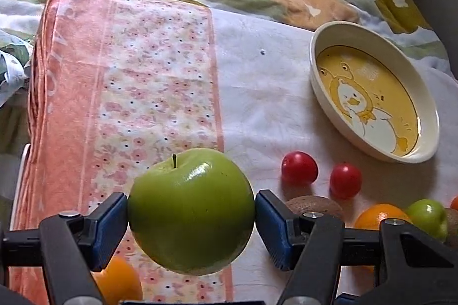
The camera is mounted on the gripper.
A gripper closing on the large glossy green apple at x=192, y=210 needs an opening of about 5.0 centimeters.
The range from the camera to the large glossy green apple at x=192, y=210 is 12.9 centimeters.
